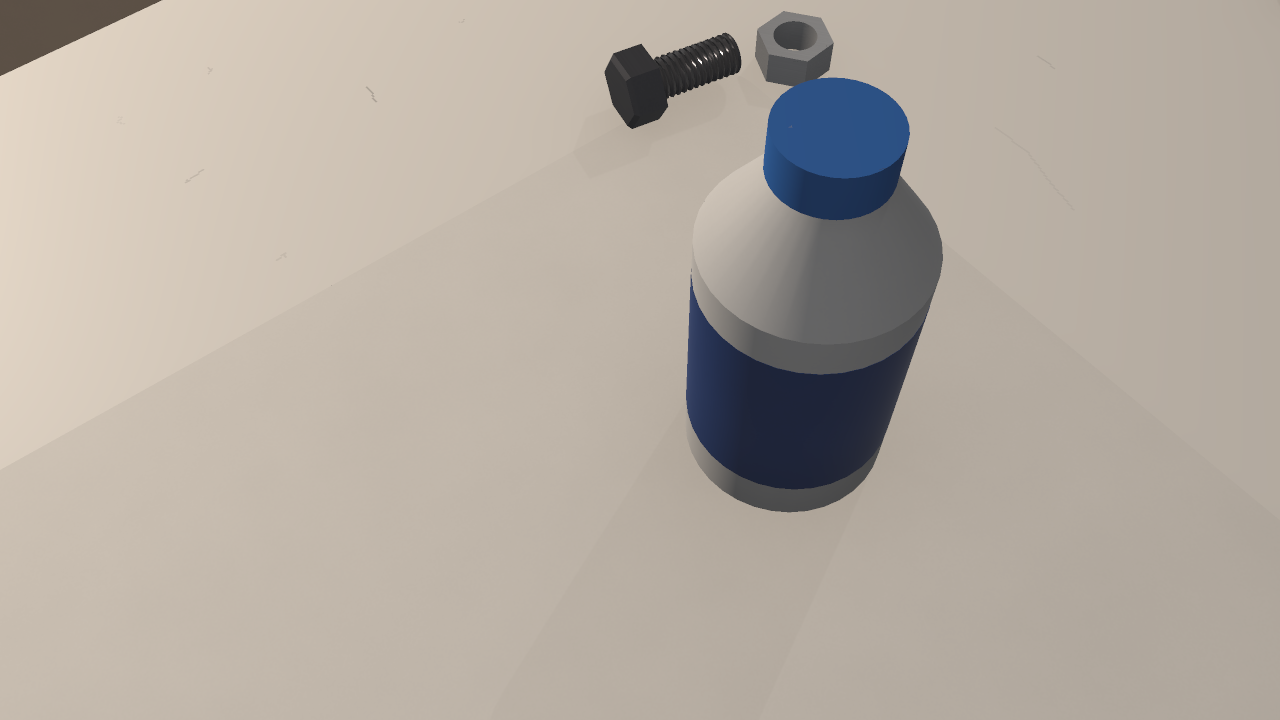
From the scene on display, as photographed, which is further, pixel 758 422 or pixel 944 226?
pixel 944 226

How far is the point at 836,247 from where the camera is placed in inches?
9.42

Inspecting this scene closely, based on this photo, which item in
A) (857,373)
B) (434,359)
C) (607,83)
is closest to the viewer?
(857,373)

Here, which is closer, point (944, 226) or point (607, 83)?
point (944, 226)

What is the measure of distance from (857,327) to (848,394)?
0.026 m

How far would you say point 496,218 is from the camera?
38.5cm

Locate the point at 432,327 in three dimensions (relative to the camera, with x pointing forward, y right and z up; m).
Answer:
(0.359, -0.068, 0.011)

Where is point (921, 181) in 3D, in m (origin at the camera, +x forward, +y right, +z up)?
(0.392, 0.101, 0.064)

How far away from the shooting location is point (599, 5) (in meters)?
0.448

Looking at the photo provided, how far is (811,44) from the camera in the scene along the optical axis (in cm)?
42.4

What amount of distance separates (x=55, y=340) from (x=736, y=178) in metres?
0.239

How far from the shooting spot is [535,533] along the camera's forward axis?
0.318 meters

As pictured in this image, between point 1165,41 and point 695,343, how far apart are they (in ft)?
0.888

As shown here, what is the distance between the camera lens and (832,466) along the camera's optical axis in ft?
0.982

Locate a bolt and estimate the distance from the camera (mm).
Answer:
(666, 76), 400 mm

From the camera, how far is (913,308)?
0.251 meters

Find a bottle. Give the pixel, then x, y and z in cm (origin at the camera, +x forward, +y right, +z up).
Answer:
[807,300], at (24.4, 3.7, 1.3)

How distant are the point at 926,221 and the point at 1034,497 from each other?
0.358 ft

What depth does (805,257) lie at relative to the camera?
0.791ft
